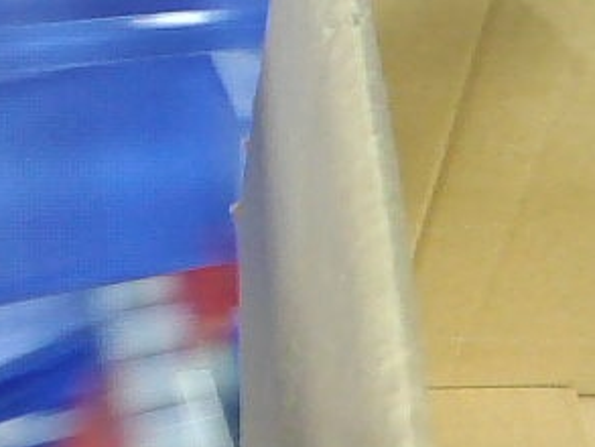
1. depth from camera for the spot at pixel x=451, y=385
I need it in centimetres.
Approximately 37.1 centimetres.
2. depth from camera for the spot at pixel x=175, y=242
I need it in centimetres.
Approximately 44.8 centimetres.
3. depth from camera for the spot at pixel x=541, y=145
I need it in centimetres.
Approximately 28.5 centimetres.
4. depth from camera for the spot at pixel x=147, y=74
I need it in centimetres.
Approximately 41.9 centimetres.
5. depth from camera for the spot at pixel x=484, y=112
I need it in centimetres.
Approximately 27.8 centimetres.
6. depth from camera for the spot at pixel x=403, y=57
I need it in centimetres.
Approximately 25.9 centimetres.
